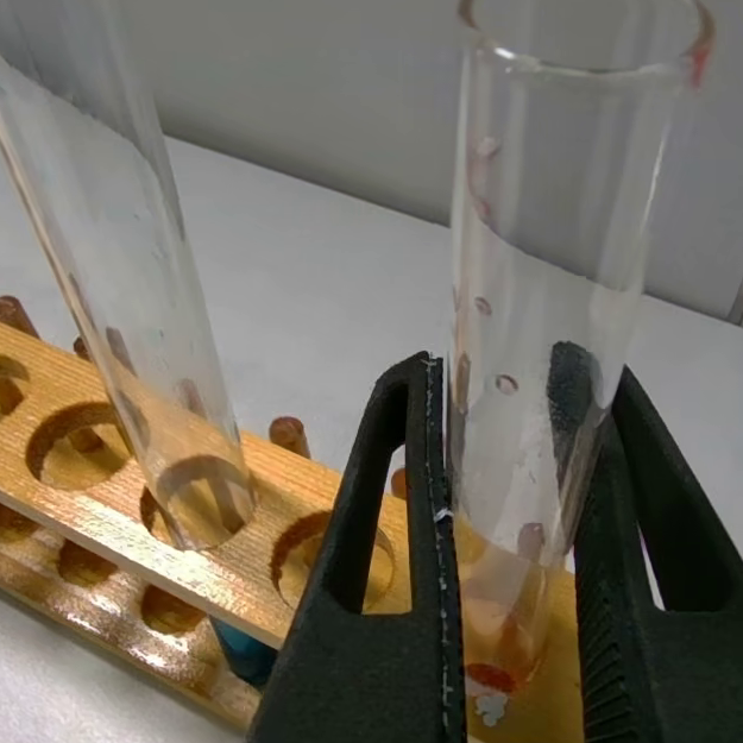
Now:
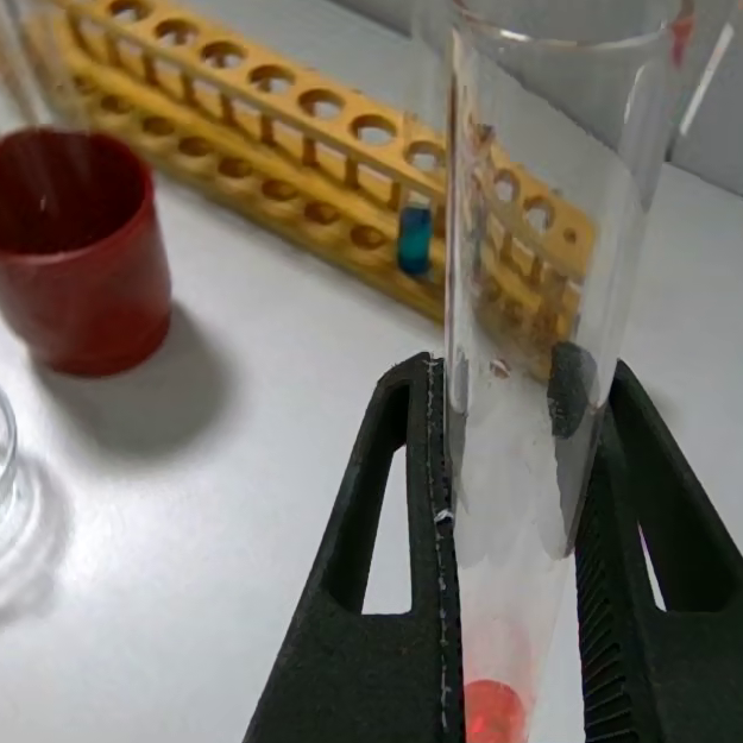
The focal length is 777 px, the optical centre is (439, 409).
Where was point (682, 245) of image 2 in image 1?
out of view
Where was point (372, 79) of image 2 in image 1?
[217, 253]
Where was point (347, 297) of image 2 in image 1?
[121, 732]
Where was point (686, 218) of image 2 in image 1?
out of view
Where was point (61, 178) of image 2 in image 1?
out of view
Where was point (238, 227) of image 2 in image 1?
out of view
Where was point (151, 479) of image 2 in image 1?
out of view
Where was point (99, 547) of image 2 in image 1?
out of view
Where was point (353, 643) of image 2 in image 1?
on the gripper
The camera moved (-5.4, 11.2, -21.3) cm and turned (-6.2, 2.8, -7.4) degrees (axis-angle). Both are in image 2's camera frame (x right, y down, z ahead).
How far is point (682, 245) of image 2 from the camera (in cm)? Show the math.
Same point in image 1: out of view, so can't triangulate
Depth ≈ 48.3 cm
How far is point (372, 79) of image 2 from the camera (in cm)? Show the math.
Same point in image 1: (217, 253)
Lens distortion: small
With the camera's turn undone = (217, 253) rotated by (6.2, -2.8, 7.4) degrees = (197, 129)
Shift in x = 197 − 372 = -175 px
Pixels from centre = 197 − 439 = -242 px
Depth = (focal length × move right − pixels from centre × move ahead) / shift = (777 × (-5.4) − (-242) × (-21.3)) / (-175) = (-4195.8 − 5154.6) / (-175) = -9350.4 / (-175) = 53.4 cm
